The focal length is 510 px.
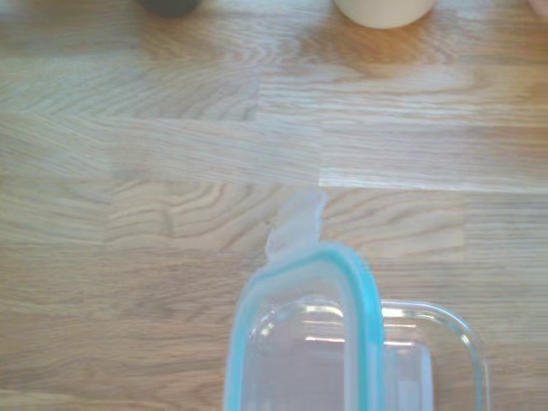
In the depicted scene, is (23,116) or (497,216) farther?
(23,116)

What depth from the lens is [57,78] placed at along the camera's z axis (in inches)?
16.32

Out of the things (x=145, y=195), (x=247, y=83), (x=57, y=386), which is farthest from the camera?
(x=247, y=83)

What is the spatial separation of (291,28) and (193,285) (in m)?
0.218

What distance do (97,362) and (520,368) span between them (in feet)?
0.888

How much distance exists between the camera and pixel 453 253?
1.141 feet

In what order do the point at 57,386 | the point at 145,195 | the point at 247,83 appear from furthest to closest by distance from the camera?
1. the point at 247,83
2. the point at 145,195
3. the point at 57,386

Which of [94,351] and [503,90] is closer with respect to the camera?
[94,351]

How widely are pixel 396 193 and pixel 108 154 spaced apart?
0.709 feet

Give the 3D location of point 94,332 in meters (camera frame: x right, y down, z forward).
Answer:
(-0.126, 0.083, 0.348)

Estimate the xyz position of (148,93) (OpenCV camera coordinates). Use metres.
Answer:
(-0.104, -0.090, 0.404)

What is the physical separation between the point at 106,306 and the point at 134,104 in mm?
156

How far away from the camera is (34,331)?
35.1cm

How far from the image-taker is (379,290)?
1.126 ft

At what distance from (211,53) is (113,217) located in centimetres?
15.1

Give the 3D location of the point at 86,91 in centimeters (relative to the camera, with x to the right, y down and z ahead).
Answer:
(-15.4, -9.3, 40.9)

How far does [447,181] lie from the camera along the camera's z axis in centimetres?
36.4

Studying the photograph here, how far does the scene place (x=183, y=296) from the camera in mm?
351

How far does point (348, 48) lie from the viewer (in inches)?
15.97

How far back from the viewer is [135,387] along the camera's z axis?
335 mm

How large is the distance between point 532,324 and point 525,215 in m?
0.073

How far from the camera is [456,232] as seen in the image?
1.156 feet

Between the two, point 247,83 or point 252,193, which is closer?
point 252,193
